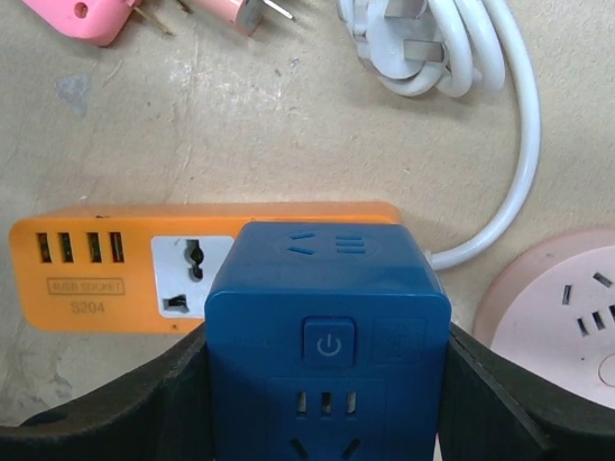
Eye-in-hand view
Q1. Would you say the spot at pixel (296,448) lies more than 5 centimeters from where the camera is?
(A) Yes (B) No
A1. (A) Yes

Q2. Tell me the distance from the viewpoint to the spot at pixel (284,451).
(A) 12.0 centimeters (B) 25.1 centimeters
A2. (A) 12.0 centimeters

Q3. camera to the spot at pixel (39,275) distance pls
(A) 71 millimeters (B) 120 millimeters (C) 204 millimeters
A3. (C) 204 millimeters

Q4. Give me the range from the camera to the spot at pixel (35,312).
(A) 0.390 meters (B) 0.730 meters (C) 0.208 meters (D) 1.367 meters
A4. (C) 0.208 meters

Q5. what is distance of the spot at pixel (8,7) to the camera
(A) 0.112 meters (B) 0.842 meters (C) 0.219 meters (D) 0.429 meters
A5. (C) 0.219 meters

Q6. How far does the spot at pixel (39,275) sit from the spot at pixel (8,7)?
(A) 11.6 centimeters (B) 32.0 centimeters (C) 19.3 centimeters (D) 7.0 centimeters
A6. (A) 11.6 centimeters

